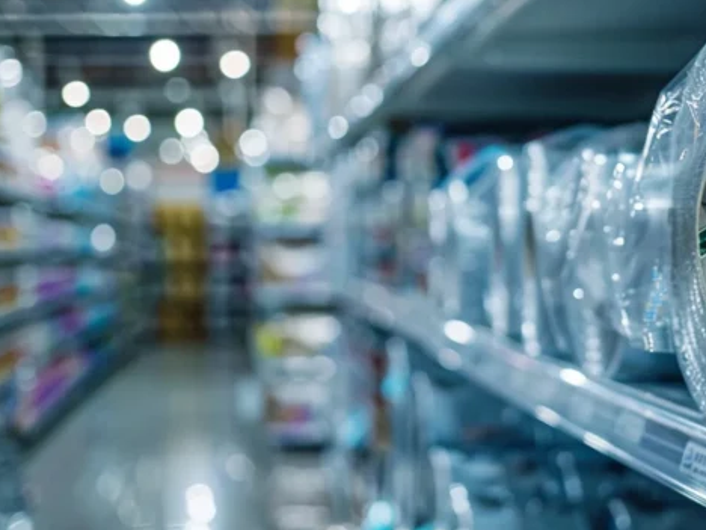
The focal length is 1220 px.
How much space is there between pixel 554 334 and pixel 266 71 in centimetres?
1509

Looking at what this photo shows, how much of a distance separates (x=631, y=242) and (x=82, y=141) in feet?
33.6

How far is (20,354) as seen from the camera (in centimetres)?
706

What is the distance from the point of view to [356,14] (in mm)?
3773

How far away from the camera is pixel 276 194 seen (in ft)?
29.3

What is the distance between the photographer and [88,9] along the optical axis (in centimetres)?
1294

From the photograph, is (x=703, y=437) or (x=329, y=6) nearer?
(x=703, y=437)

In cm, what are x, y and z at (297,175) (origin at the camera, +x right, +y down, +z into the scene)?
(-39, -64, 887)

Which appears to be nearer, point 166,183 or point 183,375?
point 183,375

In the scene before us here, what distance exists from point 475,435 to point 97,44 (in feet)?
43.2

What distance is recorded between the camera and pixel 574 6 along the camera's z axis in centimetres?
167

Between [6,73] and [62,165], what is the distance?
5.20 feet

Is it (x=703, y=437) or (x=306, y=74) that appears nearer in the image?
(x=703, y=437)

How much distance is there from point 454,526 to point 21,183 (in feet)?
18.6

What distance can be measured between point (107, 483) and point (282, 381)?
1080mm

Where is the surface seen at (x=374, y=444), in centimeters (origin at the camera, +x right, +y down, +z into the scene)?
(7, 54, 370)

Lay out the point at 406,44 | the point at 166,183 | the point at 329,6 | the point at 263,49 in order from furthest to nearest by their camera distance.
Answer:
the point at 166,183 > the point at 263,49 > the point at 329,6 > the point at 406,44

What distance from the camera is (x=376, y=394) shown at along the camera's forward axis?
3.82 m

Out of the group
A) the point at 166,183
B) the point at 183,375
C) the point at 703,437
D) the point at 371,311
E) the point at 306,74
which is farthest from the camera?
the point at 166,183

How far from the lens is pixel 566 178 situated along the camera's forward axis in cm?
148

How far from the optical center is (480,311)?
208cm

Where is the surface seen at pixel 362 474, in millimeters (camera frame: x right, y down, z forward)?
(34, 679, 3992)

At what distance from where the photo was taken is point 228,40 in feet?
47.2
